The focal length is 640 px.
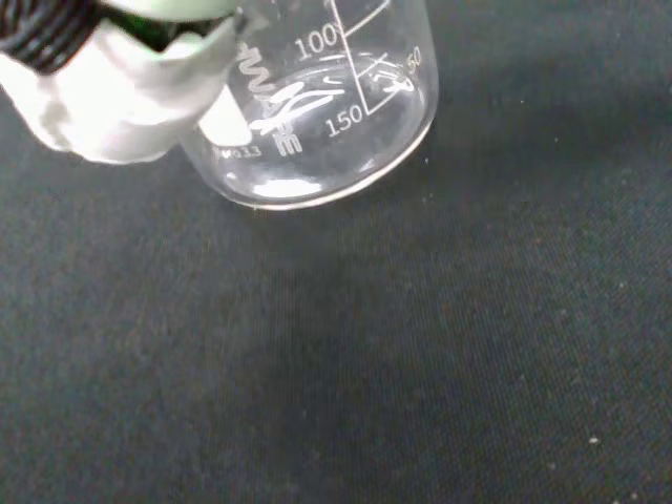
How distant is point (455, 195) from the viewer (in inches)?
5.37

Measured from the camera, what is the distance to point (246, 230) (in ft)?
0.47

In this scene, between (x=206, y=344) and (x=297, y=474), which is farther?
(x=206, y=344)

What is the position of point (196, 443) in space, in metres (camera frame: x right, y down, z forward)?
(-0.025, 0.034, 0.113)

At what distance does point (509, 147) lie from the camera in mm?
144

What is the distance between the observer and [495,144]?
0.478 feet

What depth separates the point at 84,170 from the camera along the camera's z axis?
17.8cm

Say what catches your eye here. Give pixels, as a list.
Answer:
- beaker [316, 116]

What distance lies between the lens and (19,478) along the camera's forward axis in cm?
11.6

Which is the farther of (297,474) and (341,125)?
(341,125)

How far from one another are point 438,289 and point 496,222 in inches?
0.79

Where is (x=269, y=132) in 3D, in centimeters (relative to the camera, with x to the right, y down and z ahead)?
(-1.5, -2.7, 14.2)

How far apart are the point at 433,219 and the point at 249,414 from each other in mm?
54

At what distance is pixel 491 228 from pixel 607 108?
0.144 ft

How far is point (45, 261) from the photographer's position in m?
0.15

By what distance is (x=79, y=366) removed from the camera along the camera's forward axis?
0.13 metres

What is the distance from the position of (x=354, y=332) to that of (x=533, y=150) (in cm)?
5.9

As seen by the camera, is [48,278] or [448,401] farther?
[48,278]
